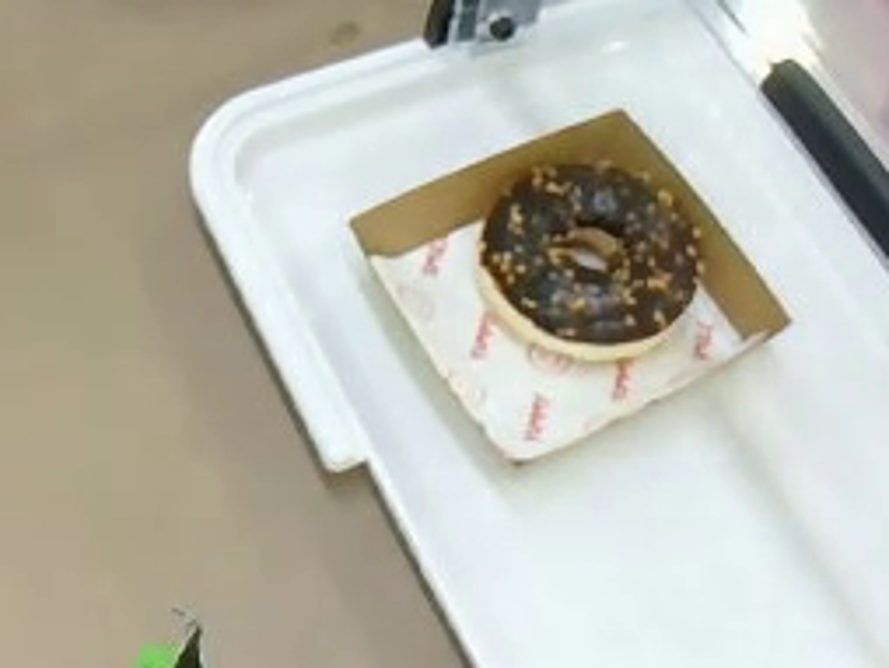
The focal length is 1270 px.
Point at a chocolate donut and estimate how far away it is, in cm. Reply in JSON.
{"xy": [589, 257], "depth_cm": 52.6}
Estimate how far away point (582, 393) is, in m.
0.513
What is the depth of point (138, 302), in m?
0.517
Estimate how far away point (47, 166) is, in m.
0.543
